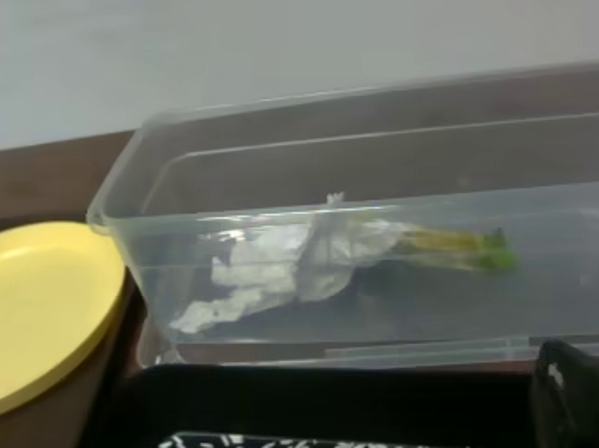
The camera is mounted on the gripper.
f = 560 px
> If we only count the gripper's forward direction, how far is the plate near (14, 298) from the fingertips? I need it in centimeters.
26.1cm
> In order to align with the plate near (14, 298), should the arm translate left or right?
left
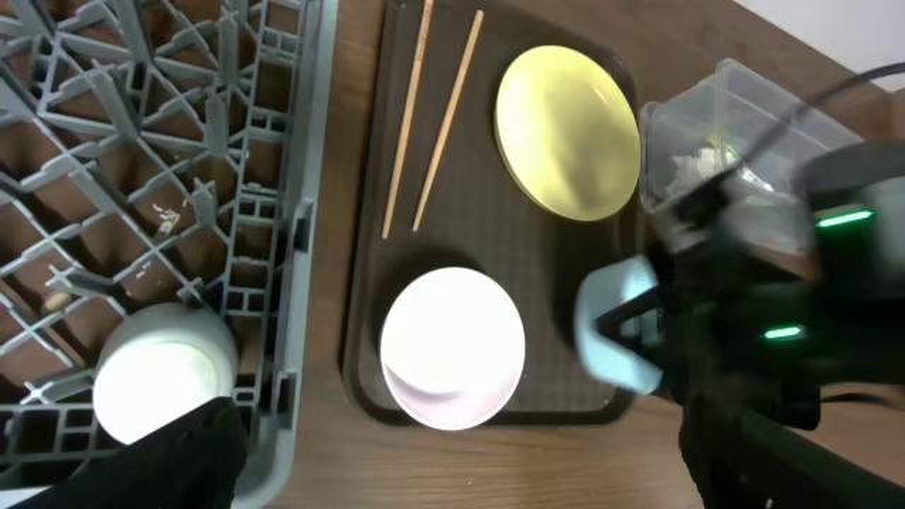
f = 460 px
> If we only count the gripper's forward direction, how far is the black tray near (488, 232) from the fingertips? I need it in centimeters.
32.1cm
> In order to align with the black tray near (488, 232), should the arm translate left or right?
right
